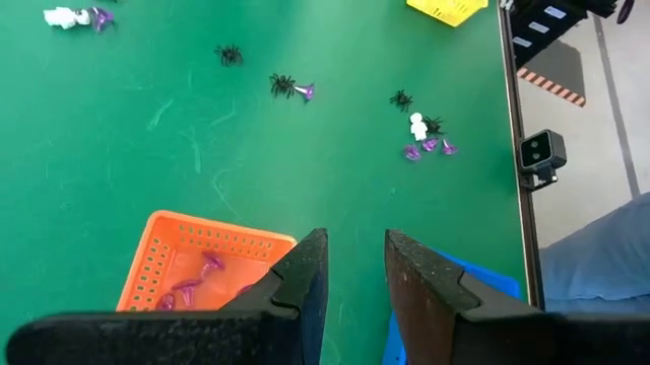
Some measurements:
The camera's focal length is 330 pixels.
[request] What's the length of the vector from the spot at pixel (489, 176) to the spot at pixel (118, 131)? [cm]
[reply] approx. 43 cm
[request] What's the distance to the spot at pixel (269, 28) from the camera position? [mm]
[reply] approx. 401 mm
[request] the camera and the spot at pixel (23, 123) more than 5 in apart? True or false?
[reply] true
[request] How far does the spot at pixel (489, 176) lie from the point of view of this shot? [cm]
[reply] approx. 43 cm
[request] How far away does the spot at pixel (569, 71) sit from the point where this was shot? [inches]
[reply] approx. 79 in
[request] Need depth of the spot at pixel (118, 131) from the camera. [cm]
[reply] approx. 31 cm
